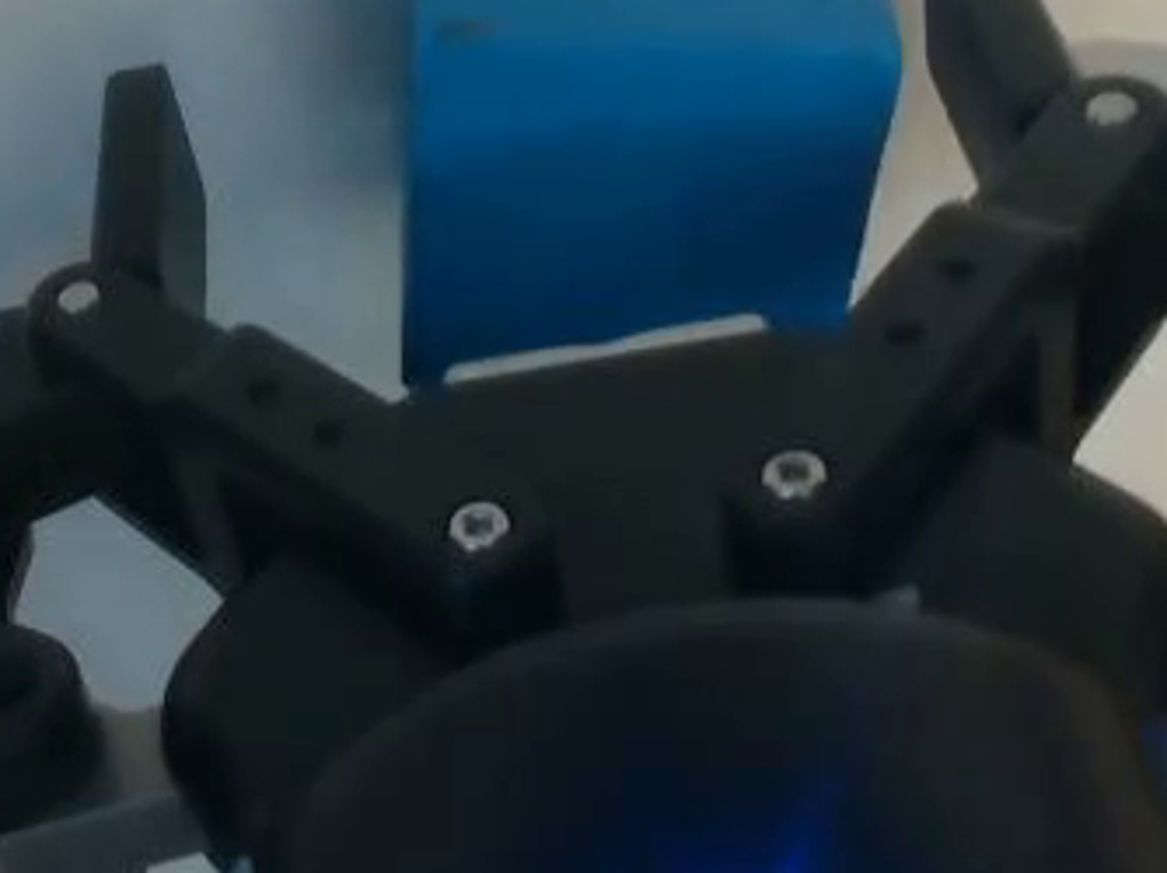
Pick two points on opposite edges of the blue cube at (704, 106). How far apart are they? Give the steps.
Actual size ≈ 4.9 cm
Opposite edges: (407, 106), (896, 106)
Size in the image = 896 − 407 = 489 px
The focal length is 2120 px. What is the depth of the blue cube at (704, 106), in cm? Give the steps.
Distance = focal length × actual size / size in the image = 2120 × 4.9 / 489 = 21.2 cm
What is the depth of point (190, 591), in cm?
33.8
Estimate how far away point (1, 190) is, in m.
0.291
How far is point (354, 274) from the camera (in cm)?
29.7
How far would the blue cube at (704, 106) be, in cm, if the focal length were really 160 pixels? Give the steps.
Distance = focal length × actual size / size in the image = 160 × 4.9 / 489 = 1.6 cm
